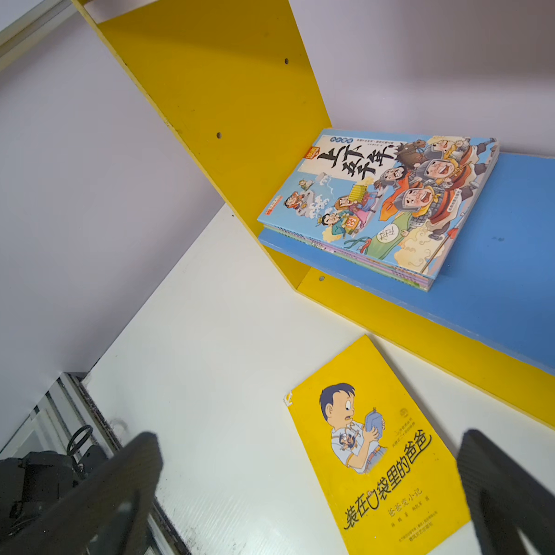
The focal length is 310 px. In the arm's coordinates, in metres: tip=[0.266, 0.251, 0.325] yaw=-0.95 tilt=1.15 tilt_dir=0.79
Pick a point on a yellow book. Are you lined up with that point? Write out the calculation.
Yellow book: pixel (392, 486)
Going straight down, the gripper lands at: (412, 509)
Offset right in the image ≈ -0.017 m
Offset up in the image ≈ 0.019 m
Image right, in the arm's axes = (cos(yaw), sin(yaw)) = (cos(-0.95), sin(-0.95)) = (0.582, -0.813)
Image up, in the arm's axes = (-sin(yaw), cos(yaw)) = (0.813, 0.582)
Move = offset right × image right + offset up × image up = -0.017 × (0.582, -0.813) + 0.019 × (0.813, 0.582) = (0.006, 0.025) m
Goal = tip + move = (0.266, 0.251) + (0.006, 0.025) = (0.272, 0.276) m
Length of the move = √(0.006² + 0.025²) = 0.026 m
Lined up (within 0.02 m)? 0.026 ≥ 0.02, so no
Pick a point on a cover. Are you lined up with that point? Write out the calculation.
Cover: pixel (377, 197)
Going straight down, the gripper lands at: (412, 509)
Offset right in the image ≈ 0.029 m, ignoring height (the point only appears left of the landing spot because of the viewpoint)
Offset up in the image ≈ 0.259 m
Image right, in the arm's axes = (cos(yaw), sin(yaw)) = (cos(-0.95), sin(-0.95)) = (0.582, -0.813)
Image up, in the arm's axes = (-sin(yaw), cos(yaw)) = (0.813, 0.582)
Move = offset right × image right + offset up × image up = 0.029 × (0.582, -0.813) + 0.259 × (0.813, 0.582) = (0.227, 0.127) m
Goal = tip + move = (0.266, 0.251) + (0.227, 0.127) = (0.493, 0.378) m
Length of the move = √(0.227² + 0.127²) = 0.260 m
Lined up (within 0.02 m)? 0.260 ≥ 0.02, so no
